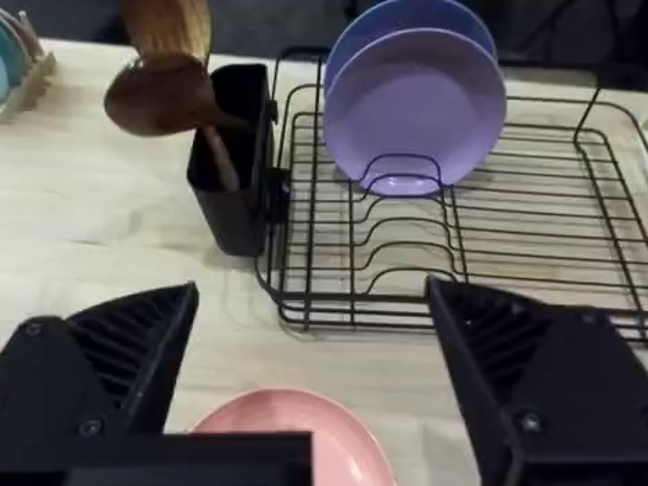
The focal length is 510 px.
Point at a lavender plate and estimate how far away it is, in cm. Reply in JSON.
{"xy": [416, 102], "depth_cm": 49.3}
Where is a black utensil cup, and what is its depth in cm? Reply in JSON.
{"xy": [232, 208], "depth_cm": 39.7}
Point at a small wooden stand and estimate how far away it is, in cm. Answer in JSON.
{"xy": [22, 97], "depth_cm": 60.8}
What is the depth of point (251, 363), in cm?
43.9
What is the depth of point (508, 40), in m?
2.113
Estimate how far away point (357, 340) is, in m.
0.453
